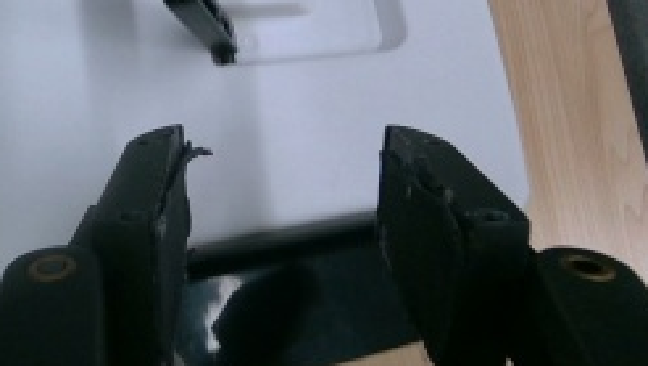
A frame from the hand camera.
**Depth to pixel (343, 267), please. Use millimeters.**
Depth: 133 millimeters.

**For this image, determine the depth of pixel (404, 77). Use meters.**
Close to 0.17 meters.

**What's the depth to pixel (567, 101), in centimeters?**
The depth is 39 centimeters.

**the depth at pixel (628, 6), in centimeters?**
The depth is 134 centimeters.

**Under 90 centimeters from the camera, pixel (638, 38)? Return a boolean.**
False

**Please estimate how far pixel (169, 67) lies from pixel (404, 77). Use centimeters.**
Straight line: 7 centimeters.

